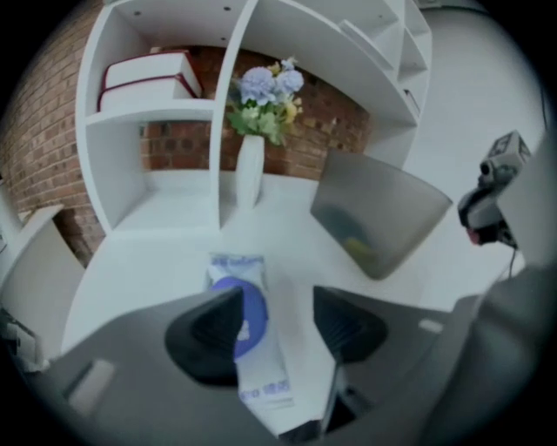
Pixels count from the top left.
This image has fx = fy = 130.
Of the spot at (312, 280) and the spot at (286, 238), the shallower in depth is the spot at (312, 280).
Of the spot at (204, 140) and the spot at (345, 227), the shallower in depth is the spot at (345, 227).
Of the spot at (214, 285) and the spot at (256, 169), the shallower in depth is the spot at (214, 285).
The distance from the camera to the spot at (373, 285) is 25.1 centimetres.
